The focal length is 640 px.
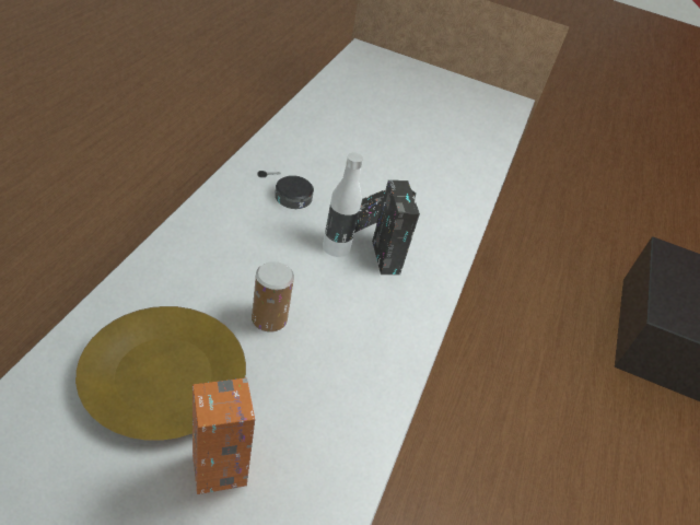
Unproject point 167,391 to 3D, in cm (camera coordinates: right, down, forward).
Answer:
(-29.4, 20.8, 103.7)

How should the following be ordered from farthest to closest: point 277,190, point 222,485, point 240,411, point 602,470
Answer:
point 602,470 → point 277,190 → point 222,485 → point 240,411

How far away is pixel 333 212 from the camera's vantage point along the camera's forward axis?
1.270 metres

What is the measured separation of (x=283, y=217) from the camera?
55.12 inches

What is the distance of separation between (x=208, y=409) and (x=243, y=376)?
234 millimetres

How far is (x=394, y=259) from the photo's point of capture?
1294mm

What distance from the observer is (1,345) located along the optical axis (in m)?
1.792

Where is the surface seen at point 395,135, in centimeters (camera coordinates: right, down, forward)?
(12.2, -34.1, 171.8)

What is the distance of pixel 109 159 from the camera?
245.9cm

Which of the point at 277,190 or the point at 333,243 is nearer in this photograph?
the point at 333,243

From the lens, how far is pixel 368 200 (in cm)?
142.5

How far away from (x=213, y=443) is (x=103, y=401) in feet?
0.840

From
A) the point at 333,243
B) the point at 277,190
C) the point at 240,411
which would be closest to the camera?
the point at 240,411

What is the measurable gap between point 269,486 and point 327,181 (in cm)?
77.5

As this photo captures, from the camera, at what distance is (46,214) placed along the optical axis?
2187mm

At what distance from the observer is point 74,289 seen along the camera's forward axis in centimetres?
197.8

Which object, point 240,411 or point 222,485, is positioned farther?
point 222,485

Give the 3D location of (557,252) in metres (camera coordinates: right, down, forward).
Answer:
(0.813, -0.041, 2.517)

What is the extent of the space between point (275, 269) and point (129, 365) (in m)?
0.287

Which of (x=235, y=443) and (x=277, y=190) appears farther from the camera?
(x=277, y=190)

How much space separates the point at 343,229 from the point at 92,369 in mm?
532

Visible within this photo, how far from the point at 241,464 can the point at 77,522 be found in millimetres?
231

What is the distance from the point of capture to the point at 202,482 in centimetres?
90.7
